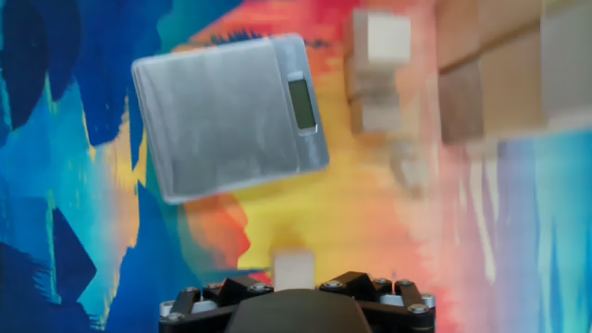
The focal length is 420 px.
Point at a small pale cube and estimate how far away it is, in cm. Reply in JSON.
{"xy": [294, 268], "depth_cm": 29.6}
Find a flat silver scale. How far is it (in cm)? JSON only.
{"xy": [227, 115], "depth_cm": 30.6}
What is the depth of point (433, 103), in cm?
34.9
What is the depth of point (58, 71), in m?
0.300
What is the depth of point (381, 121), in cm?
31.2
